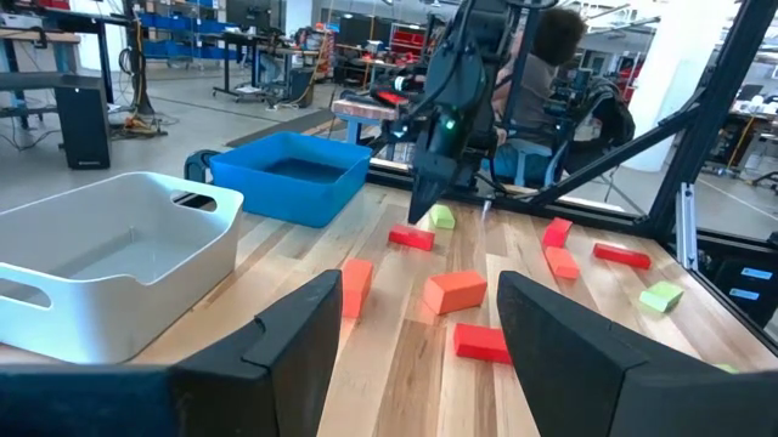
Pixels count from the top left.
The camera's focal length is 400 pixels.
Given the teal bin located at 274,180, is the orange cube located at 561,260 down or up from it in the picture? Answer: Down
Direction check: does moving the teal bin located at 274,180 to the orange cube located at 561,260 mean going left or right in the image? Answer: Right
With respect to the green cube located at 663,295, is the teal bin located at 274,180 on the right or the left as seen in the photo? Answer: Left
if the fingers only open to 8 centimeters, is the orange block located at 455,290 narrow enough for them? Answer: Yes
To reach the orange block located at 455,290, does the green cube located at 663,295 need to go left or right, judging by the image? Answer: Left
